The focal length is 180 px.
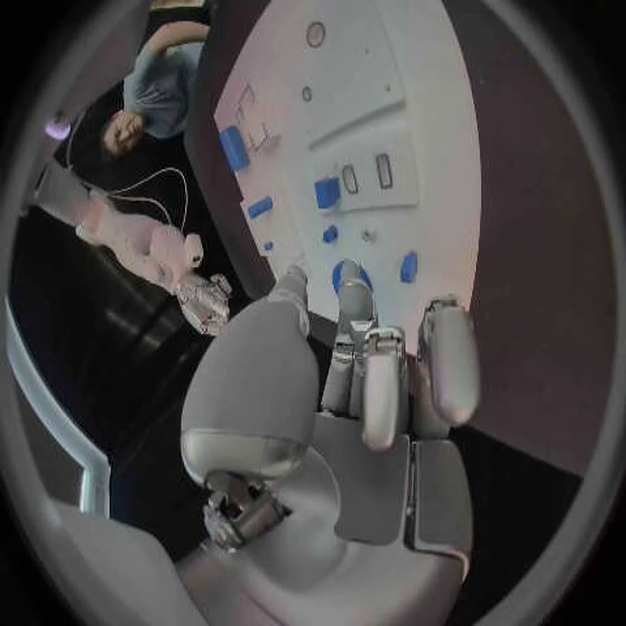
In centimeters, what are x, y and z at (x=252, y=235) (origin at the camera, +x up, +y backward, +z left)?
(15.4, -40.2, 15.2)

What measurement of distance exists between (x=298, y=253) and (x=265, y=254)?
0.411 ft

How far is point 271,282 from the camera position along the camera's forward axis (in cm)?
45.9

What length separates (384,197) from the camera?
0.138 meters

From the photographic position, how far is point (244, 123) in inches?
7.64

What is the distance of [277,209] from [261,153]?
3.07 inches

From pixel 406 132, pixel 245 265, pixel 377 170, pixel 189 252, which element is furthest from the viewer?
pixel 245 265

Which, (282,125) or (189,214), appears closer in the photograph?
(282,125)

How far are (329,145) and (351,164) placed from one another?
0.109 feet

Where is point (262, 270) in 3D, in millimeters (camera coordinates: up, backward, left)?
(96, -469, 142)

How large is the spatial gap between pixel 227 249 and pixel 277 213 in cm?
46.2

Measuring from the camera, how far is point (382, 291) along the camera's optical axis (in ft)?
0.683

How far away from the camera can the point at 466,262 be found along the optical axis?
0.117 meters

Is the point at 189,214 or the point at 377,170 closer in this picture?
the point at 377,170

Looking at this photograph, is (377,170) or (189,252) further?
(189,252)

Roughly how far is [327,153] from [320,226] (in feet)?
0.268

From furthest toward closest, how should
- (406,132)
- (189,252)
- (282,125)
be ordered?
(189,252), (282,125), (406,132)

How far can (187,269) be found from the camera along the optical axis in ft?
1.037

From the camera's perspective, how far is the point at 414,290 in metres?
0.174

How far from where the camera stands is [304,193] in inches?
8.28

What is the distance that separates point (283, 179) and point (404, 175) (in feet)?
0.559

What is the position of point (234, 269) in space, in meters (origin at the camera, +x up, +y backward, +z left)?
(0.150, -0.690, 0.338)

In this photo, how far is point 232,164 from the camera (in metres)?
0.236
